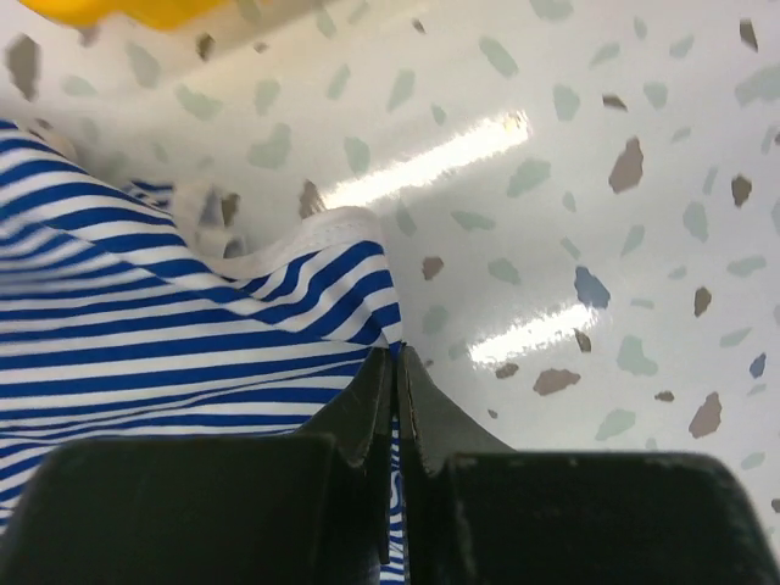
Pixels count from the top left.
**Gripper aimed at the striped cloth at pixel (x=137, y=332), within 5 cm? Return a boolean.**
False

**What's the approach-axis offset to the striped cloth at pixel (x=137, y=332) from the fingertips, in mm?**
36 mm

